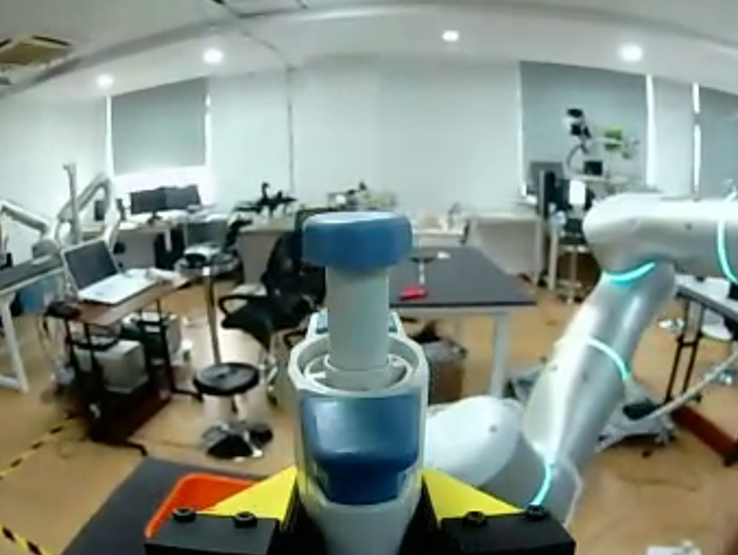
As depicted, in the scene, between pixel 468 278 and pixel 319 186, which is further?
pixel 319 186

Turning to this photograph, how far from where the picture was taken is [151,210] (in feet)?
17.788

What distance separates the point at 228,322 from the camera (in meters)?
2.467

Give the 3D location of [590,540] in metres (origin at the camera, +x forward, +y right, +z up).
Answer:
(1.387, 0.837, -0.969)

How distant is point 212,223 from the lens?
4.997 m

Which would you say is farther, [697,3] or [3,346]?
[3,346]

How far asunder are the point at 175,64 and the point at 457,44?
2950mm

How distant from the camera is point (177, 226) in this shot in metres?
5.065

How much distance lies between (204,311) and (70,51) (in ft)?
9.270

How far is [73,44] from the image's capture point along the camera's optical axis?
3112 millimetres

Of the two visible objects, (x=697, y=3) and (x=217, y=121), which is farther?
(x=217, y=121)

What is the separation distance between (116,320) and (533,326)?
3.059 metres

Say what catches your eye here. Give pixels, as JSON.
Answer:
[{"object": "pipette", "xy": [356, 431]}]

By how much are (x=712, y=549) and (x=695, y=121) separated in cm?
504.4

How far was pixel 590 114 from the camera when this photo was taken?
469.1 cm

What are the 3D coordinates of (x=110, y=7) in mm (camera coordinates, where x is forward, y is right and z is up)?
(2555, -1842, 1980)

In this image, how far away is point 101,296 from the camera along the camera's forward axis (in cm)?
194.8

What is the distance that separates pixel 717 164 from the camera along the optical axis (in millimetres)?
4349
